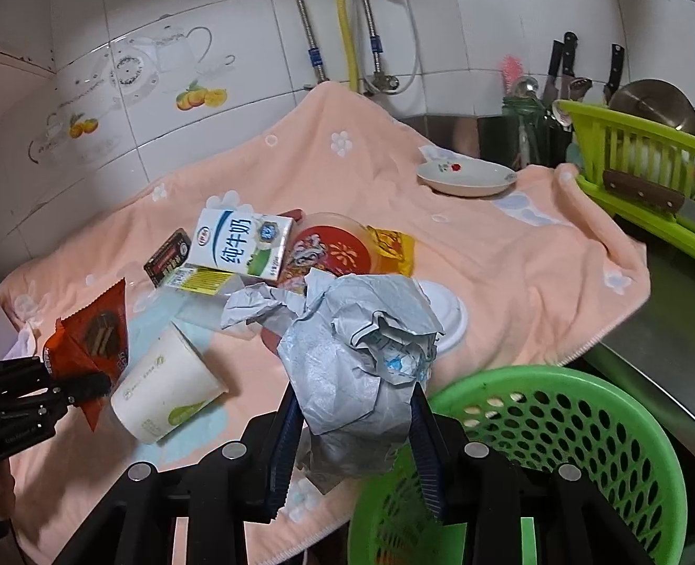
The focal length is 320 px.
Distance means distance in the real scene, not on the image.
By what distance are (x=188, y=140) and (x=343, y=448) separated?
2.021ft

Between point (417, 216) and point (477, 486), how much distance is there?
0.41m

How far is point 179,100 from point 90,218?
287 mm

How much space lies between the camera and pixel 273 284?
0.989 ft

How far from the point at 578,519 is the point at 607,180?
42.8 centimetres

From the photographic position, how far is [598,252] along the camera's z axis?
0.29 metres

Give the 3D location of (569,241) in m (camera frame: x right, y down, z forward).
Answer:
(0.268, -0.055, 0.323)

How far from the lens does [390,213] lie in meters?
0.47

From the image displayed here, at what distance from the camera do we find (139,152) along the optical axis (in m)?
0.49

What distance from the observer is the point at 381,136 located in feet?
1.85

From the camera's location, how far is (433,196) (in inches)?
19.37

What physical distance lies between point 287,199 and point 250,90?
0.25 m

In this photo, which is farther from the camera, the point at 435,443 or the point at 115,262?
the point at 115,262

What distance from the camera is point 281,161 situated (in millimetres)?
570

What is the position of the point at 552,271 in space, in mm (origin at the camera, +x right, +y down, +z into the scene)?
(213, -15, 288)

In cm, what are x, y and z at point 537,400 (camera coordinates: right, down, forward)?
(17.4, 10.5, 24.5)

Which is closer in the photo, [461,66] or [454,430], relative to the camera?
[454,430]

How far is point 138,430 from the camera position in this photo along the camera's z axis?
186mm

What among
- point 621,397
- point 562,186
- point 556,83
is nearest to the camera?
point 621,397

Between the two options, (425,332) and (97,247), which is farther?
(97,247)

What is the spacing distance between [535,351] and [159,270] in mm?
505

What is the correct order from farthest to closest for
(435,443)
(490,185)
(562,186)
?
(490,185), (562,186), (435,443)

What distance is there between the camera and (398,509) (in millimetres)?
215
